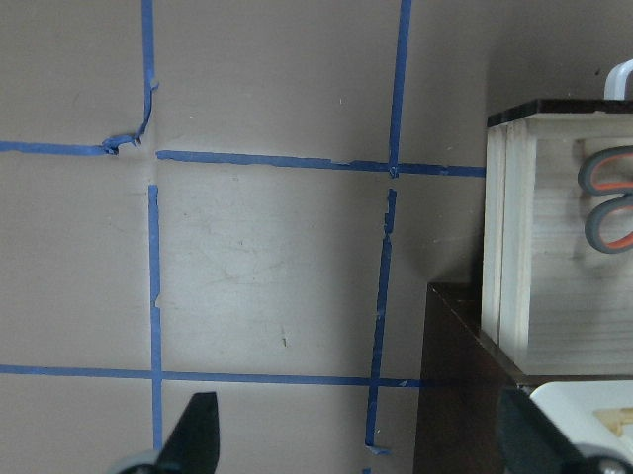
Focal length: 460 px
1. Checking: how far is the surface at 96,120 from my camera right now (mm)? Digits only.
453
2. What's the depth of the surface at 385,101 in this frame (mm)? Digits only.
458
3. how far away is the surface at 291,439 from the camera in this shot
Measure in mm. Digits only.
518
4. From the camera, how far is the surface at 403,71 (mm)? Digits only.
454
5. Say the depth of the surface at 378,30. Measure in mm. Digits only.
446
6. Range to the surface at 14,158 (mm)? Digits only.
457
